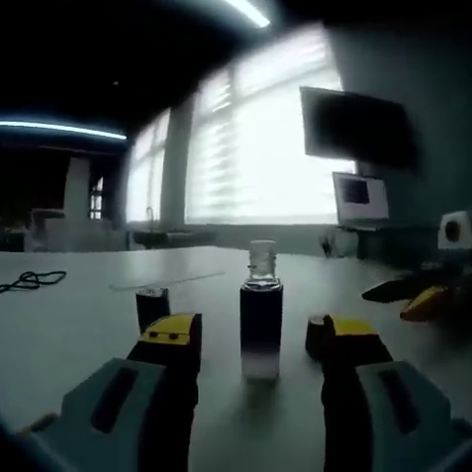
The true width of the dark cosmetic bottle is 3.0 centimetres.
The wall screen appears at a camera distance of 81.3 centimetres.
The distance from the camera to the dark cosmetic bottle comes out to 13.5 centimetres.
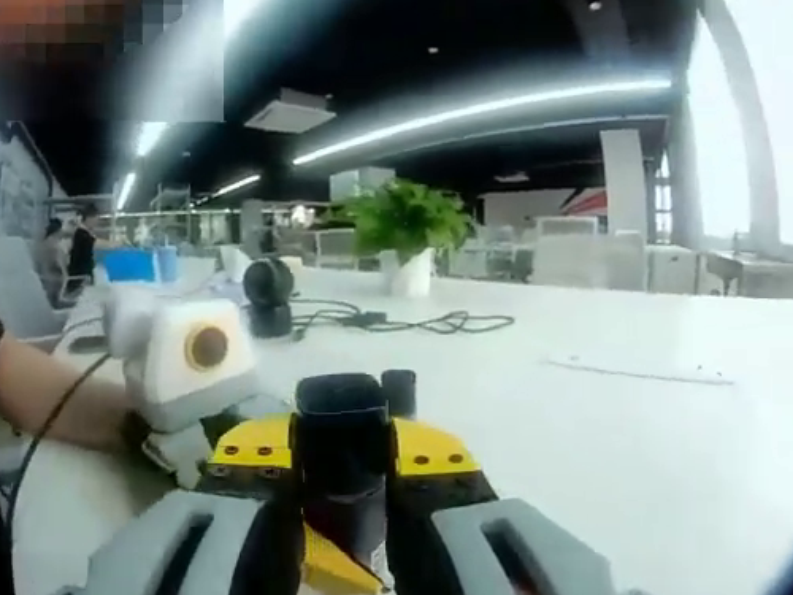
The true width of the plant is 20.1 centimetres.
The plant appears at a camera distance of 82.4 centimetres.
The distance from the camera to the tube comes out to 20.7 centimetres.
